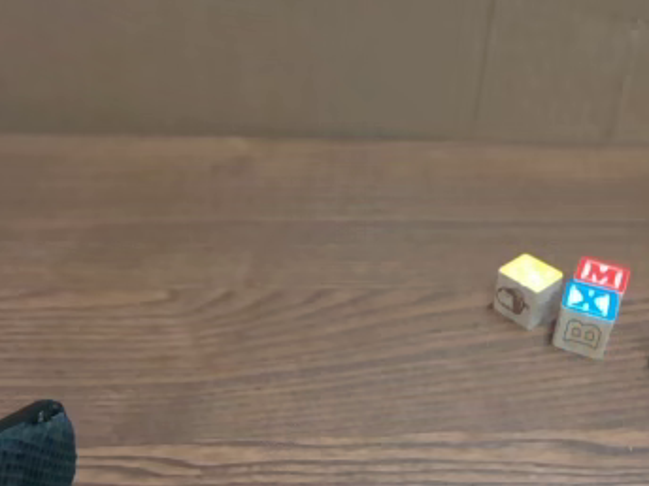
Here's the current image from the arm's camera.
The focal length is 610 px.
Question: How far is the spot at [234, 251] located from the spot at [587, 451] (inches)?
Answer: About 10.2 inches

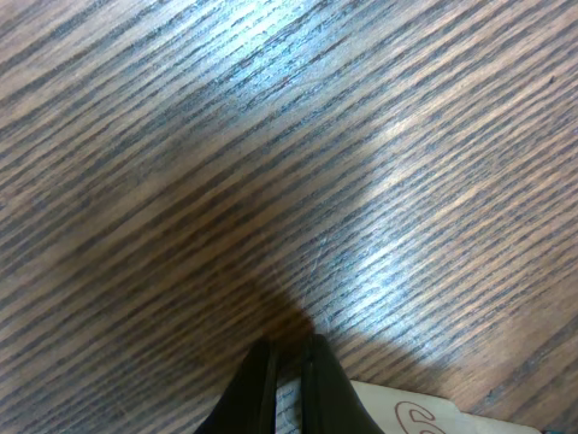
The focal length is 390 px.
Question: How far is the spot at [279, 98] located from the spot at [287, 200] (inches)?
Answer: About 0.9 inches

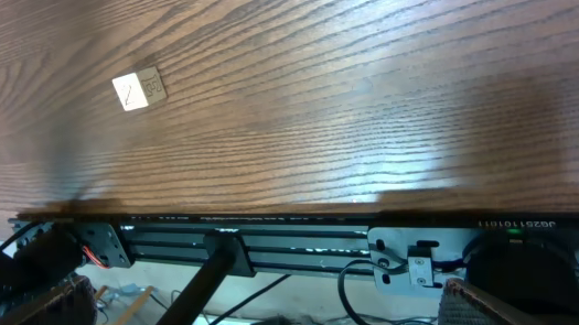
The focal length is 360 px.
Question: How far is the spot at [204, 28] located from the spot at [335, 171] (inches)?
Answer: About 6.5 inches

